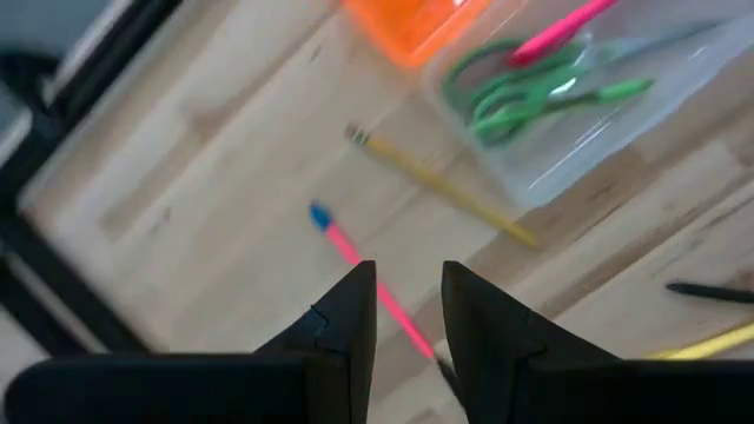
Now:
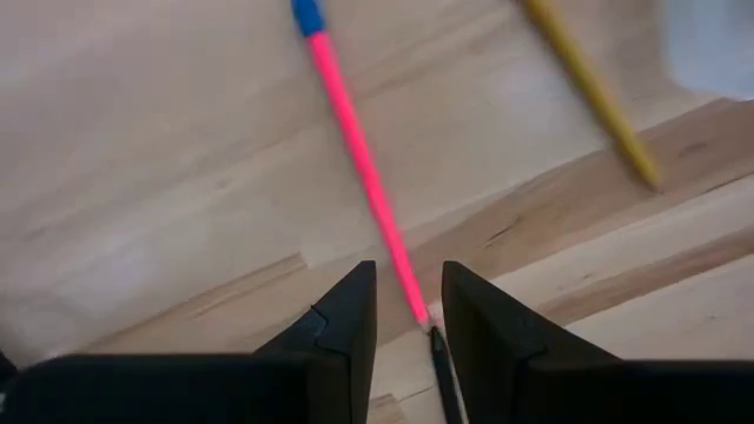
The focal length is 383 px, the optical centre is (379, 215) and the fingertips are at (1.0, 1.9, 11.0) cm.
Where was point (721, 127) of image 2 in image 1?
[564, 204]
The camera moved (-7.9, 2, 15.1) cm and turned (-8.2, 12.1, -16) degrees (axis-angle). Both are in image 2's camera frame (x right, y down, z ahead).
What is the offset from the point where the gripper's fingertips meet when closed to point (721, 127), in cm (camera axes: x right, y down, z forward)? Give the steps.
Match in image 1: (564, 204)
Lens distortion: small
Without the rotation = (564, 204) rotated by (8.2, -12.1, 16) degrees = (477, 189)
Disparity in x = 477 - 721 = -244 px
Pixels from centre = 477 - 379 = 98 px
Depth = (focal length × move right - pixels from centre × move ahead) / disparity = (383 × (-7.9) - 98 × 15.1) / (-244) = (-3025.7 - 1479.8) / (-244) = -4505.5 / (-244) = 18.5 cm
Right of the camera ≈ 16.8 cm
Down from the camera ≈ -4.3 cm
Offset = (right, down, depth) - fingertips = (16.8, -4.3, 18.5) - (1.0, 1.9, 11.0) = (15.8, -6.2, 7.5) cm
Between the fingers? no
